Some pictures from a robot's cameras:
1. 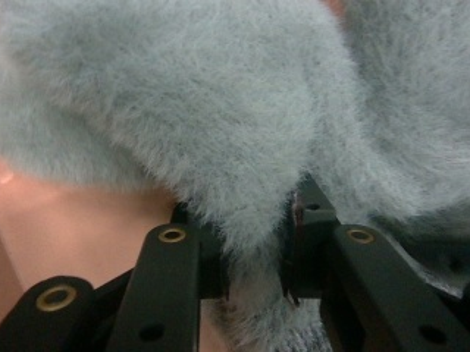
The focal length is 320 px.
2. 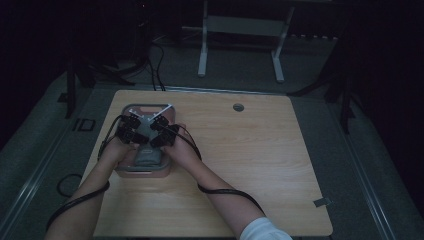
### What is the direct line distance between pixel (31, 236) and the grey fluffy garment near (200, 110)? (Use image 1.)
Approx. 96 millimetres

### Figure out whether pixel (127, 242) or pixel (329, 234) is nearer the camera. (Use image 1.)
Pixel (329, 234)

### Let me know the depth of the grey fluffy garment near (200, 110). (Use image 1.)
Approx. 87 millimetres

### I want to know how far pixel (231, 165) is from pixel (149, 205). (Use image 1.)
Approx. 57 millimetres

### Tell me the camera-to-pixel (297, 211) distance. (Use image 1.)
Approx. 83 millimetres

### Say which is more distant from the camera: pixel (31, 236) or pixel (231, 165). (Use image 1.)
Pixel (31, 236)

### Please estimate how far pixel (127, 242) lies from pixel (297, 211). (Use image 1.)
Approx. 79 millimetres

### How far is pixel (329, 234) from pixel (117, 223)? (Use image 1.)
Approx. 85 millimetres

